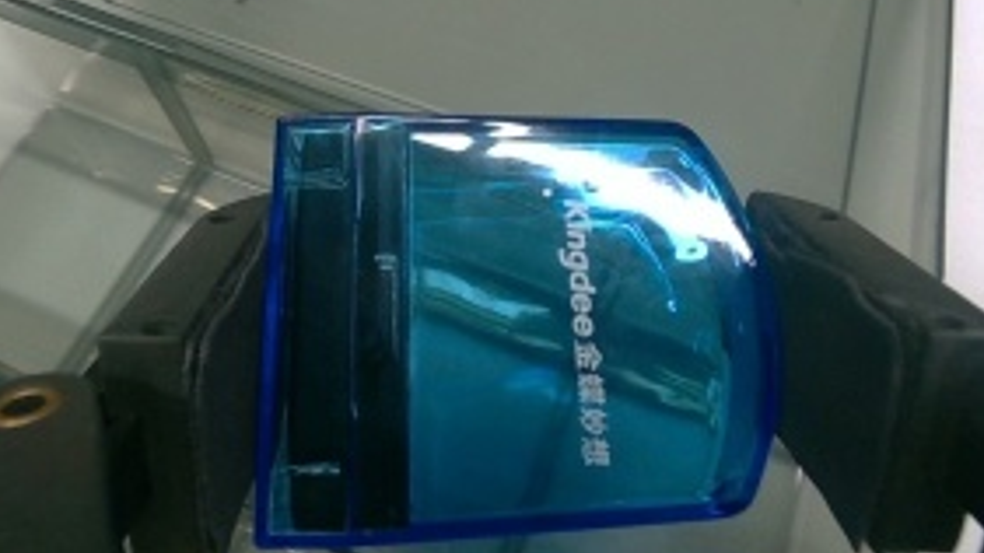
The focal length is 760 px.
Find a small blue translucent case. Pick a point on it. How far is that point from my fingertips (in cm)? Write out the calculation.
Where the fingertips would meet: pixel (510, 240), depth: about 11.2 cm
Small blue translucent case: pixel (520, 348), depth: about 7.6 cm
Ahead = object depth - fingertip depth = 7.6 - 11.2 = -3.6 cm
Right of the fingertips: about -0.2 cm
Down from the fingertips: about 0.9 cm
Distance = sqrt(ahead^2 + right^2 + down^2) = sqrt((-3.6)^2 + (-0.2)^2 + 0.9^2) = 3.7 cm
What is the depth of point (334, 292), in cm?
7.9
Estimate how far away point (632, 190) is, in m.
0.09
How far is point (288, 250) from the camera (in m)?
0.08
